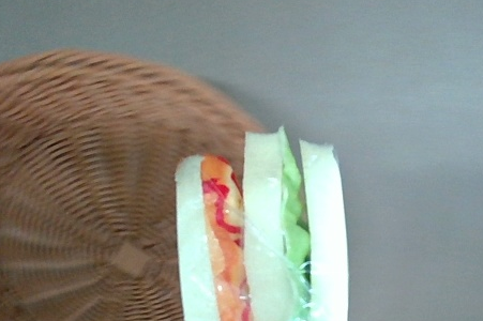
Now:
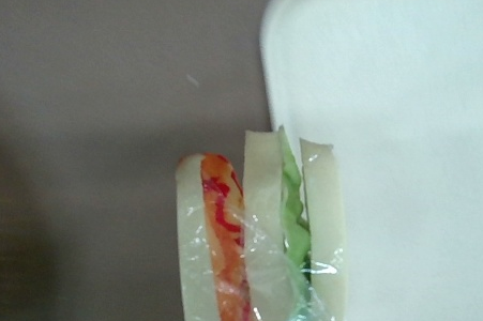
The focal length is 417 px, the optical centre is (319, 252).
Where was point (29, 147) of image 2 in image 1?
[363, 220]
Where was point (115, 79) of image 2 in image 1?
[440, 186]
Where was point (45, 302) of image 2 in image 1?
out of view
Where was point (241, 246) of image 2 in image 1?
moved
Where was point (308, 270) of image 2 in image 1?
moved
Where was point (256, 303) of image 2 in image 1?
moved
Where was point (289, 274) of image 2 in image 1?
moved
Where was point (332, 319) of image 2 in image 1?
moved
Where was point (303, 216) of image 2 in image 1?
moved
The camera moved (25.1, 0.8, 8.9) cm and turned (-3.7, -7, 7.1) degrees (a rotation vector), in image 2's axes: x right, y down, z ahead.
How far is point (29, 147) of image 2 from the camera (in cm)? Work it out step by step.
In image 1: (363, 220)
Lens distortion: small
Without the rotation = (363, 220) rotated by (3.7, 7, -7.1) degrees = (410, 183)
Shift in x = 410 - 29 = 381 px
Pixels from centre = 410 - 319 = 91 px
Depth = (focal length × move right - pixels from centre × move ahead) / shift = (417 × 25.1 - 91 × 8.9) / 381 = (10466.7 - 809.9) / 381 = 9656.8 / 381 = 25.3 cm
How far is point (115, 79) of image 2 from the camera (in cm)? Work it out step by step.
In image 1: (440, 186)
Lens distortion: small
Without the rotation = (440, 186) rotated by (3.7, 7, -7.1) degrees = (488, 136)
Shift in x = 488 - 115 = 373 px
Pixels from centre = 488 - 319 = 169 px
Depth = (focal length × move right - pixels from centre × move ahead) / shift = (417 × 25.1 - 169 × 8.9) / 373 = (10466.7 - 1504.1) / 373 = 8962.6 / 373 = 24.0 cm
